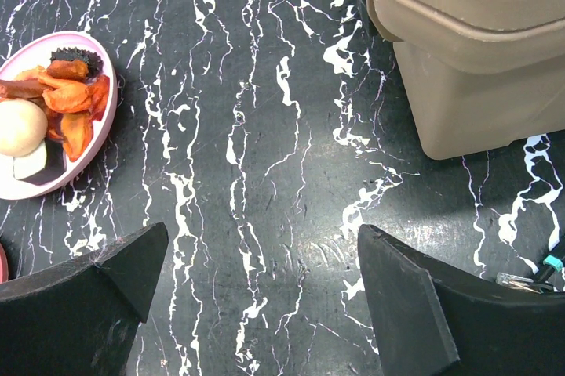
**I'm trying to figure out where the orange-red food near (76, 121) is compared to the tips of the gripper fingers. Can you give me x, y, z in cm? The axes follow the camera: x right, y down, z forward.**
[-20.2, -9.1, 20.4]

